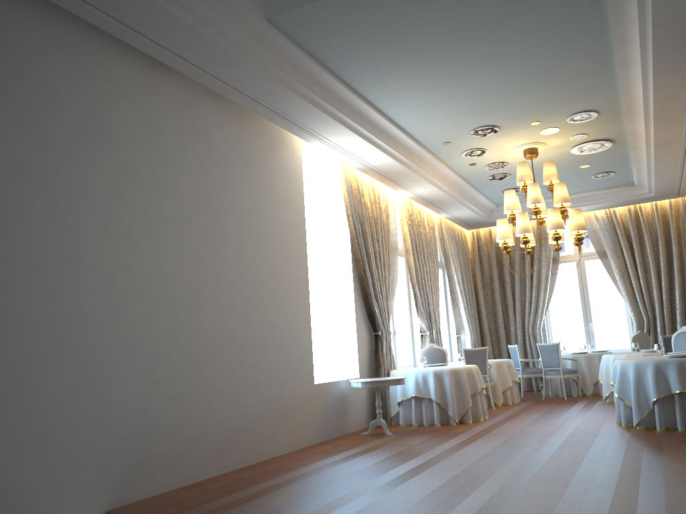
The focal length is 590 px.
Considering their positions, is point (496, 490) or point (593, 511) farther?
point (496, 490)

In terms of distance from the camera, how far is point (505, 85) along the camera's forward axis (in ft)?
24.3

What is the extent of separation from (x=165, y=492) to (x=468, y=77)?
5589mm

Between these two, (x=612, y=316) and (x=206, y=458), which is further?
(x=612, y=316)

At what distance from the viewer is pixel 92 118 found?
17.1 ft

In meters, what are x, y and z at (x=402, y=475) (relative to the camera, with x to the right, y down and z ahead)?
(0.55, 2.01, 5.47)

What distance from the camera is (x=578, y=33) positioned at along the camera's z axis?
628cm

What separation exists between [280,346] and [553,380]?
24.3 feet

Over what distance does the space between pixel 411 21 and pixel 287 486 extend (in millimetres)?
4558

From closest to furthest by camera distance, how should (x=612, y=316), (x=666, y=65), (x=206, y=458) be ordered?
(x=206, y=458), (x=666, y=65), (x=612, y=316)

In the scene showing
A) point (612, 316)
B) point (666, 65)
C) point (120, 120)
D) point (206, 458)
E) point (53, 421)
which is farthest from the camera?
point (612, 316)

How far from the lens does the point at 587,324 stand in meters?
14.0

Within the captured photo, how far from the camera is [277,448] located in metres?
7.02

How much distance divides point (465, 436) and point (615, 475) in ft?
9.31

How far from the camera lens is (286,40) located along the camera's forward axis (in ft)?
19.6

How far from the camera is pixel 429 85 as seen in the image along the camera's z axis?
7281 millimetres

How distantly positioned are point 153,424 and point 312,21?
4.07 m

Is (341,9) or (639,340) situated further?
(639,340)

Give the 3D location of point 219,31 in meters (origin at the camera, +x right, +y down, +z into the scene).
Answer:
(-1.13, -2.06, 5.43)

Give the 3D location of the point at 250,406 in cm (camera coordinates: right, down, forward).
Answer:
(-104, 168, 666)

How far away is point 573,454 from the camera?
593cm

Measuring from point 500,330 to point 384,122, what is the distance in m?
7.89

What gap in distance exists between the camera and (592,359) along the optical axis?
1210 centimetres
